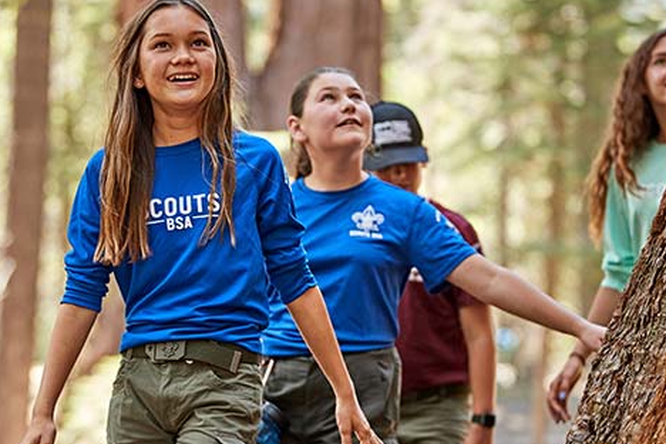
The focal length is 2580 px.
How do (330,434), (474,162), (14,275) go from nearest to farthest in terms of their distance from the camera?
(330,434) < (14,275) < (474,162)

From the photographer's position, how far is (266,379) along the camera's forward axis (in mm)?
9012

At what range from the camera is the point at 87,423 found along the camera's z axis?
2790 cm

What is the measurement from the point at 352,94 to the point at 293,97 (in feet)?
1.42

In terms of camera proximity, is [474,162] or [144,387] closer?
[144,387]

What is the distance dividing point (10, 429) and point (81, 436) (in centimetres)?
95

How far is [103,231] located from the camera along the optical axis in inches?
294

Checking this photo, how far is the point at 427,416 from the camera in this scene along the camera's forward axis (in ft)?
36.0

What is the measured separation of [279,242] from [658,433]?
1.80 metres

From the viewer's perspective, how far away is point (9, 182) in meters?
28.3

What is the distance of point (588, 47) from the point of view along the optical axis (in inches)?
1392

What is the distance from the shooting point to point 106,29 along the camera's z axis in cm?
4649

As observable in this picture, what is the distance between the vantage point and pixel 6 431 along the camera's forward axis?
2762 centimetres

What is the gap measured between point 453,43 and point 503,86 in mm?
11371

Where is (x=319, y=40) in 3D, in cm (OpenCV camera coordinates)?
(-14, -184, 2622)

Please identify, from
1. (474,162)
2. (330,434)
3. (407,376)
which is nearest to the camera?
(330,434)

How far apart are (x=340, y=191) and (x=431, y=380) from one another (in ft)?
5.87

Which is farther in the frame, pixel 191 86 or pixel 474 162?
pixel 474 162

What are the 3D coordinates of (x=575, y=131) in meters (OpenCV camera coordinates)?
(3.41, -1.27, 36.36)

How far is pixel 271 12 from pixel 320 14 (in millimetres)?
1132

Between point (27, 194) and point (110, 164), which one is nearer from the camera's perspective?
point (110, 164)

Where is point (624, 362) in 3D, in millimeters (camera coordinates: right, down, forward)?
(755, 364, 6709)

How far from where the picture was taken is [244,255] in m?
7.44
